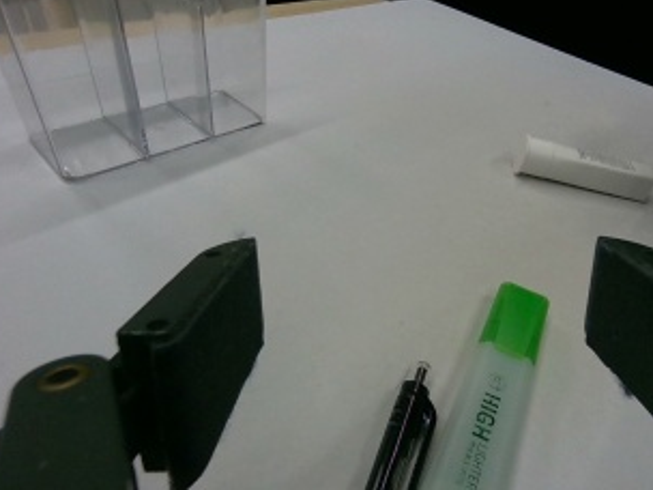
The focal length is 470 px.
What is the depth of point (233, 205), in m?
0.246
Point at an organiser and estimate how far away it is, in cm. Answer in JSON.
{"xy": [132, 71], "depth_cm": 23.3}
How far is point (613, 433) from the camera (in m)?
0.178
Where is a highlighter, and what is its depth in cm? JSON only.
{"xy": [497, 394], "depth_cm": 16.7}
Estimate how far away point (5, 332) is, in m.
0.170
